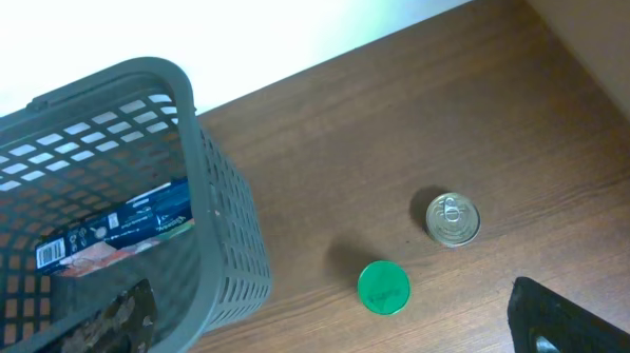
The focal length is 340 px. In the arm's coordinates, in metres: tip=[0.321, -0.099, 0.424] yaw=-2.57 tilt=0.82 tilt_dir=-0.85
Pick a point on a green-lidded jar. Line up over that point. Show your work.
Green-lidded jar: pixel (383, 288)
Where the gripper would land: (380, 306)
Gap right in the image ≈ 0.004 m
Gap up in the image ≈ 0.020 m
Image right, in the arm's axes = (cos(yaw), sin(yaw)) = (cos(-2.57), sin(-2.57)) = (-0.841, -0.541)
Image up, in the arm's axes = (-sin(yaw), cos(yaw)) = (0.541, -0.841)
Move = gap right · image right + gap up · image up = 0.004 · (-0.841, -0.541) + 0.020 · (0.541, -0.841) = (0.007, -0.019) m
New position = tip + move = (0.321, -0.099) + (0.007, -0.019) = (0.328, -0.118) m
Length of the move = √(0.007² + (-0.019)²) = 0.02025 m
Lined up to begin with (within 0.02 m)? 0.02025 ≥ 0.02, so no
